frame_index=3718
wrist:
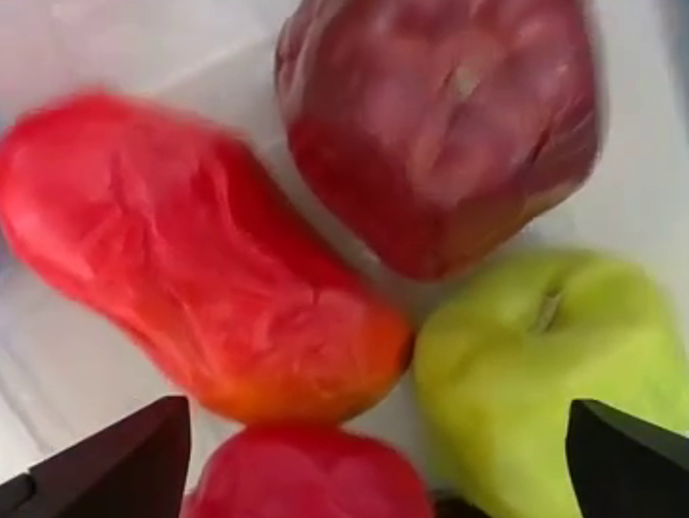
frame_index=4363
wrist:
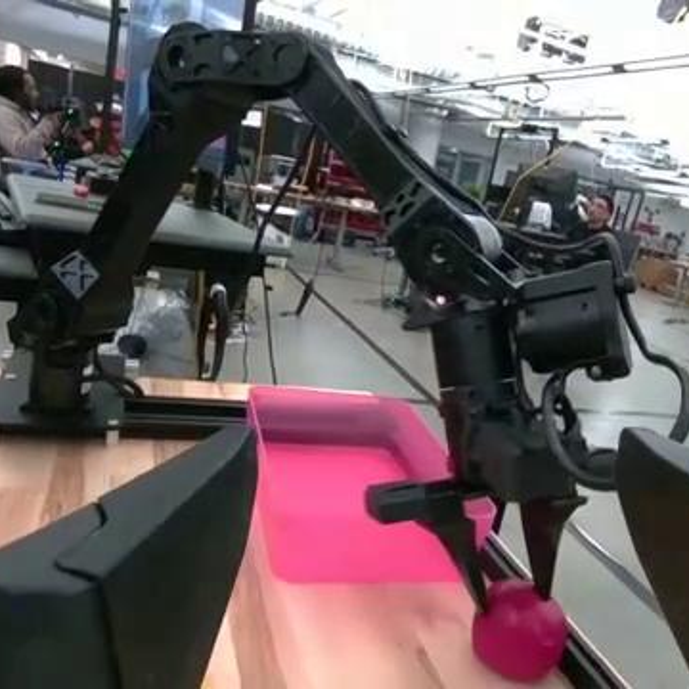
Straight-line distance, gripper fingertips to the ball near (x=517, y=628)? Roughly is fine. 36 cm
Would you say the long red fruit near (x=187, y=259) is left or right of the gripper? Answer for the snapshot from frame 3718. left
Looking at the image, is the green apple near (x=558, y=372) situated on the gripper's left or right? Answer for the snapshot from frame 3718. right
